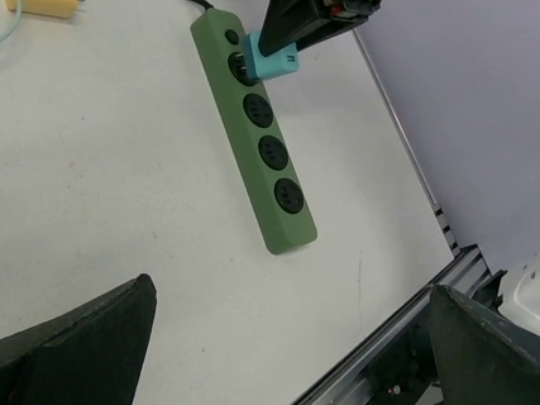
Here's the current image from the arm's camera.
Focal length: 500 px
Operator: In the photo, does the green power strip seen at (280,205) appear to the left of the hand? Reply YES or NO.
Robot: YES.
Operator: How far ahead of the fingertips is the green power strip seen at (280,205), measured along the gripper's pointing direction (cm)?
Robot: 23.4
